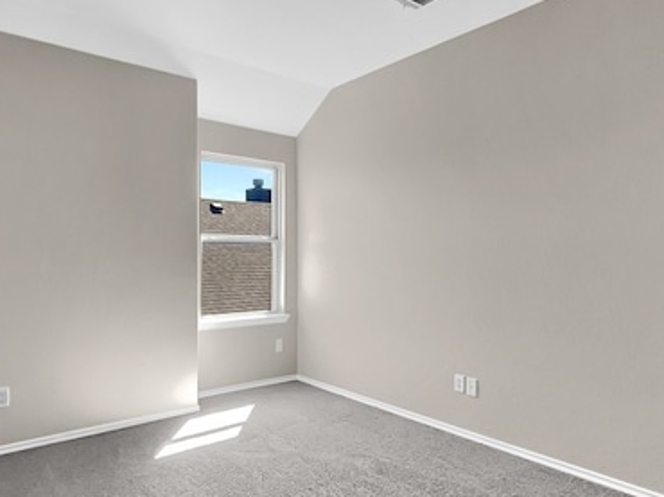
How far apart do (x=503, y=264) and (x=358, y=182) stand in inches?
57.2

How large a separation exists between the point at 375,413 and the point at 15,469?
93.5 inches

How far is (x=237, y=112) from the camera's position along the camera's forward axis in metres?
4.22

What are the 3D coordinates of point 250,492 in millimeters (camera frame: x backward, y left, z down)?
(-2522, 424, 1237)

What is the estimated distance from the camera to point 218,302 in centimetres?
438

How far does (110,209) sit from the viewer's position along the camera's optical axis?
3.33 metres

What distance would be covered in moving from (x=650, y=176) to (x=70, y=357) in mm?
3474

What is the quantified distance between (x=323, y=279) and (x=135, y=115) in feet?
6.76

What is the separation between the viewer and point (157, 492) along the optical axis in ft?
8.12

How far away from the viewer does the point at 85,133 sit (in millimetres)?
3219

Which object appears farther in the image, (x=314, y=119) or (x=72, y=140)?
(x=314, y=119)

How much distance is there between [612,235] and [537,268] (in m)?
0.44

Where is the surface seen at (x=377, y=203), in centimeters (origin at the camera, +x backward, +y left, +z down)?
(-401, -34, -35)

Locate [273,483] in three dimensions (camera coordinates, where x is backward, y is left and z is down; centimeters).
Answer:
(-263, 32, 124)

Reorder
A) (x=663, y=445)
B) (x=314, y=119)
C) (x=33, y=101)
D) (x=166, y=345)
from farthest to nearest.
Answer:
(x=314, y=119) → (x=166, y=345) → (x=33, y=101) → (x=663, y=445)

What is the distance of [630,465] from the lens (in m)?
2.66

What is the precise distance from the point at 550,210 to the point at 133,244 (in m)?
2.69

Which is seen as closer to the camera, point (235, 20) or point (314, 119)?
point (235, 20)

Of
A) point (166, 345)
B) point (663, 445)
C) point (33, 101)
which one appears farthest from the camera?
point (166, 345)

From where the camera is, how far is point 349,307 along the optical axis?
4.24 meters

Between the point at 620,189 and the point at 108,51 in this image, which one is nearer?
the point at 620,189

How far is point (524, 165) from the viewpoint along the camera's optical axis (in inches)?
123

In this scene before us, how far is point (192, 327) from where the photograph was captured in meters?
3.77
